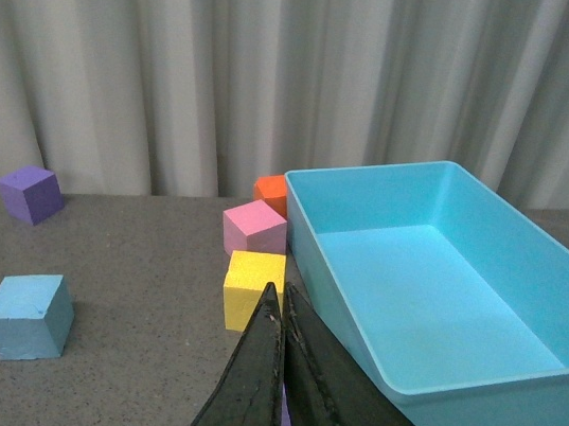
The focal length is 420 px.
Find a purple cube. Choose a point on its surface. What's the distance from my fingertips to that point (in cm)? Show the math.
Where the fingertips would meet: at (266, 293), depth ≈ 10.0 cm
Purple cube: at (29, 191), depth ≈ 60.6 cm
Ahead = object depth - fingertip depth = 60.6 - 10.0 = 50.6 cm
Right of the fingertips ≈ -30.3 cm
Down from the fingertips ≈ -3.4 cm
Straight-line distance = √(ahead² + right² + down²) = √(50.6² + (-30.3)² + (-3.4)²) = 59.1 cm
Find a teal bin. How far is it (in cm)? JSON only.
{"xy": [434, 281], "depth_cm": 51.5}
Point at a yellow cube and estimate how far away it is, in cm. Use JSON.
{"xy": [252, 270], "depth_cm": 43.6}
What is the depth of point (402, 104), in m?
0.661
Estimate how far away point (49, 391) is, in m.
0.390
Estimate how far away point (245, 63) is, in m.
0.622
